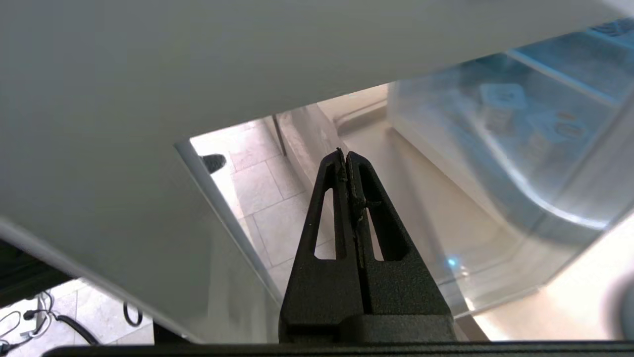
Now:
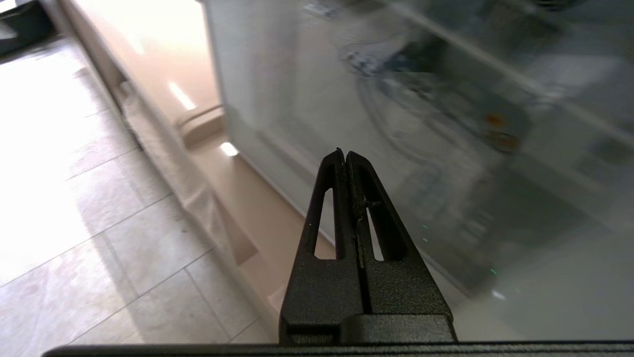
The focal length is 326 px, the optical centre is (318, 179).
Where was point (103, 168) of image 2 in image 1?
[256, 167]
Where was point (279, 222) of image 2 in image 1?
[396, 186]
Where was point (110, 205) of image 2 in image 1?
[258, 195]
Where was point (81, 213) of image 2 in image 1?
[239, 199]
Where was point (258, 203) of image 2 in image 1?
[382, 173]
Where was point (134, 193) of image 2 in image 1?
[276, 188]
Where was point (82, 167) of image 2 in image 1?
[242, 166]
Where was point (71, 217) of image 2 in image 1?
[232, 201]
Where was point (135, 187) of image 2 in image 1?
[277, 183]
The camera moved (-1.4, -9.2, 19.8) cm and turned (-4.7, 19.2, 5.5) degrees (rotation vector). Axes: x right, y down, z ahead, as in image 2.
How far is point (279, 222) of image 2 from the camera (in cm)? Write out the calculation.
Same point in image 1: (396, 186)
Lens distortion: small
Corrected for the turn = (396, 186) rotated by (4.7, -19.2, -5.5) degrees = (284, 157)
Disparity in y = 157 - 222 = -65 px
Pixels from centre = 157 - 179 = -22 px
Depth = (focal length * move down - pixels from centre * move ahead) / disparity = (326 * (-9.2) - (-22) * 19.8) / (-65) = (-2999.2 - (-435.6)) / (-65) = -2563.6 / (-65) = 39.4 cm
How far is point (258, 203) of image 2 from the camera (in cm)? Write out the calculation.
Same point in image 1: (382, 173)
Lens distortion: small
Corrected for the turn = (382, 173) rotated by (4.7, -19.2, -5.5) degrees = (270, 145)
Disparity in y = 145 - 203 = -58 px
Pixels from centre = 145 - 179 = -34 px
Depth = (focal length * move down - pixels from centre * move ahead) / disparity = (326 * (-9.2) - (-34) * 19.8) / (-58) = (-2999.2 - (-673.2)) / (-58) = -2326 / (-58) = 40.1 cm
